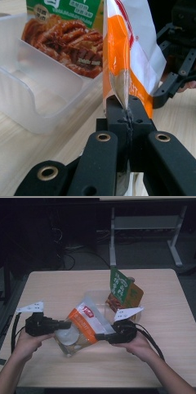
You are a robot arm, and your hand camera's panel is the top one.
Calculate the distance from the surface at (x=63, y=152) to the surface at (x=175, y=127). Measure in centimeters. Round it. 22cm
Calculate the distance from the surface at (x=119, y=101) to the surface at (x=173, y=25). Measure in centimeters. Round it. 18cm
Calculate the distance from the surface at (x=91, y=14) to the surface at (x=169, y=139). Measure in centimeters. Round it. 24cm
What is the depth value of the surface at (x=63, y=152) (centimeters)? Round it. 23cm
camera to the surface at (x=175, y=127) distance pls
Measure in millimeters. 338mm
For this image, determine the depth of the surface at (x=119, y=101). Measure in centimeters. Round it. 11cm
